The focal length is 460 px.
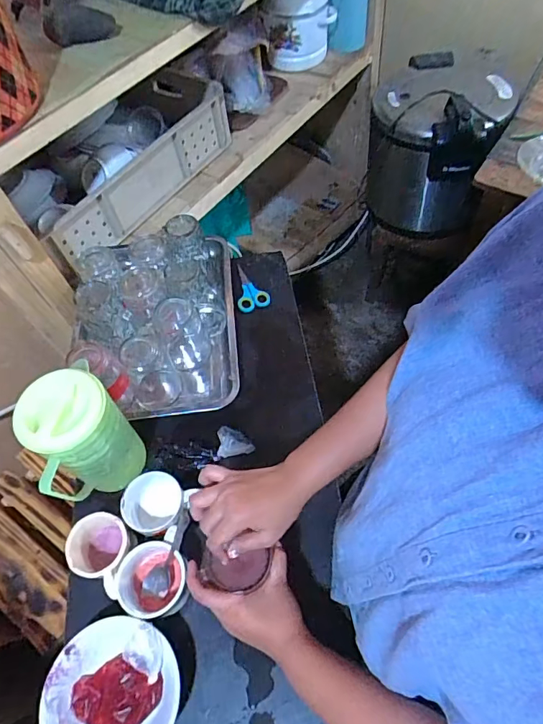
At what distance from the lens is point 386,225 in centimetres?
149.2

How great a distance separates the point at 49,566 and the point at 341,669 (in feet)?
1.778

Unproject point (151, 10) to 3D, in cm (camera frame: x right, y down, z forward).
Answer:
(-22.5, -66.2, 86.5)

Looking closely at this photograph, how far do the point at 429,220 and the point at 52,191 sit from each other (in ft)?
3.316

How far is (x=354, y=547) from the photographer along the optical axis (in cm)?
42.7

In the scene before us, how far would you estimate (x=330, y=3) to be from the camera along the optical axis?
1.236 metres

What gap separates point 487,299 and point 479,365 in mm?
42

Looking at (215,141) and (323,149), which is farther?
(323,149)

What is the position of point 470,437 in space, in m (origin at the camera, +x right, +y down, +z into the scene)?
(0.119, 0.045, 0.276)

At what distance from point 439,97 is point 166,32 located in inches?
28.35

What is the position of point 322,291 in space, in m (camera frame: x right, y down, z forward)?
(0.195, -0.272, 1.768)

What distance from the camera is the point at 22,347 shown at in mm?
904

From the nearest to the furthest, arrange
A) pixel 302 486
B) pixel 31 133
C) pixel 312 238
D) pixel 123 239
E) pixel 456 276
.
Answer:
pixel 456 276, pixel 302 486, pixel 31 133, pixel 123 239, pixel 312 238

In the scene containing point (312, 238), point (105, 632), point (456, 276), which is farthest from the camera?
point (312, 238)

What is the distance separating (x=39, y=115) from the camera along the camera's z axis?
72.5 centimetres

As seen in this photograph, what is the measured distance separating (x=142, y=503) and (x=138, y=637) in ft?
0.555

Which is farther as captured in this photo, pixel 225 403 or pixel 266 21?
pixel 266 21

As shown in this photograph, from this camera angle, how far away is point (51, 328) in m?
0.932

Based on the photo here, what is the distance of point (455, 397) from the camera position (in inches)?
11.68

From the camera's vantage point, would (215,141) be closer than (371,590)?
No

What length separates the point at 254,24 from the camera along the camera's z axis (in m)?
1.205

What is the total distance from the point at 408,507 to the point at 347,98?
1524 millimetres

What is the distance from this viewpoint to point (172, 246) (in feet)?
2.625
